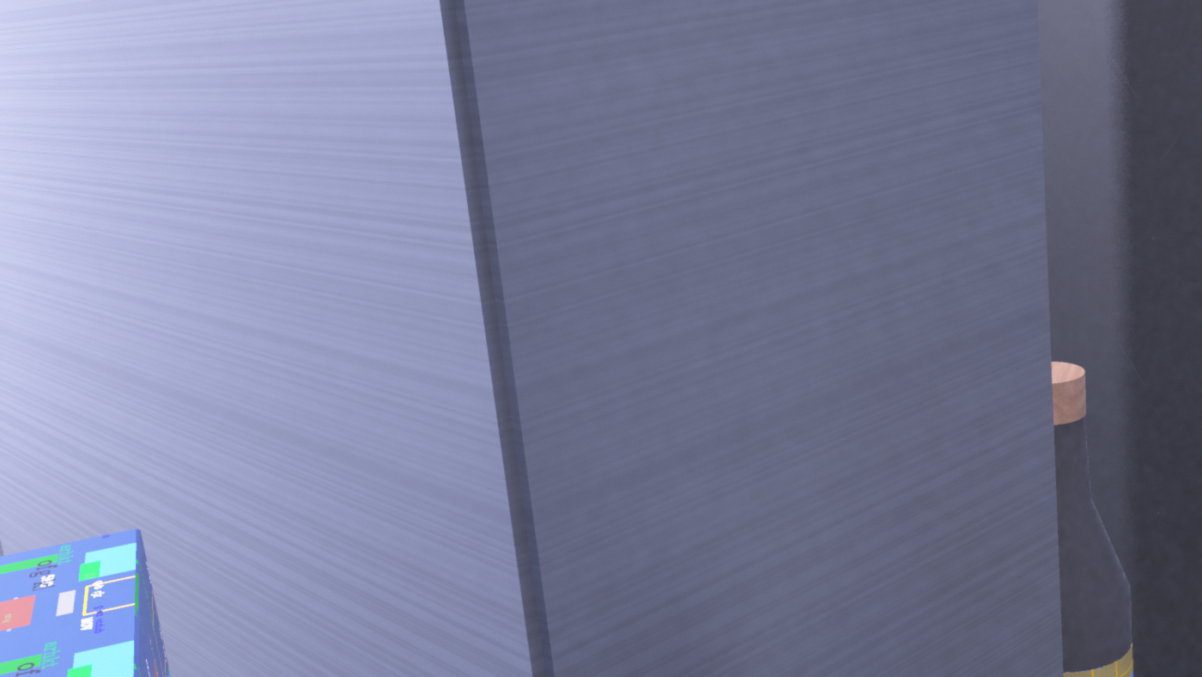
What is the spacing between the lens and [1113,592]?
0.590m

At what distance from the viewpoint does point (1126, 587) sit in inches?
23.55

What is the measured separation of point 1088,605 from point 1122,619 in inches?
0.79

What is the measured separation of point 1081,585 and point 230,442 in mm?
344

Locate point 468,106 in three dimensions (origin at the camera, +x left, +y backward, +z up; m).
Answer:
(0.026, -0.296, 0.046)

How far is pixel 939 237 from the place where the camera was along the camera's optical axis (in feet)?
1.282

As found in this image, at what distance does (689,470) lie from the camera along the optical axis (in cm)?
34.3

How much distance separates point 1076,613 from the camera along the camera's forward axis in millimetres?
584

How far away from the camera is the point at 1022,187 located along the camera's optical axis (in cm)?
41.1

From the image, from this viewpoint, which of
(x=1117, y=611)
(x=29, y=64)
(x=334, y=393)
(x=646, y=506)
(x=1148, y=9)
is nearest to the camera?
(x=646, y=506)

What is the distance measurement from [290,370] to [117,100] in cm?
10.6

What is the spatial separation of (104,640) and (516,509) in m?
0.086

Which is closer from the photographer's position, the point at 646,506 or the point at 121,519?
the point at 646,506

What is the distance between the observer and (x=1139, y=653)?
3.181 feet

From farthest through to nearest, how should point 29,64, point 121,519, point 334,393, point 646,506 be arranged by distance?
point 121,519
point 29,64
point 334,393
point 646,506

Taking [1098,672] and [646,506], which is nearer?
[646,506]

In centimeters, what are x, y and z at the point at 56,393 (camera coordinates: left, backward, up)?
(19.8, -53.7, -2.0)

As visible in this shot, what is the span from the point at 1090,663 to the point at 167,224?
39.5cm

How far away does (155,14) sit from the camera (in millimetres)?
391

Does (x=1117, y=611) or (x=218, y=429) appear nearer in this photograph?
(x=218, y=429)

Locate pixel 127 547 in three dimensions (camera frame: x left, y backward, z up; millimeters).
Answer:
(106, -332, -47)

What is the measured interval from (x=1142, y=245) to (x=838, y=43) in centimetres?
60.2

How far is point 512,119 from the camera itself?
29.9 centimetres
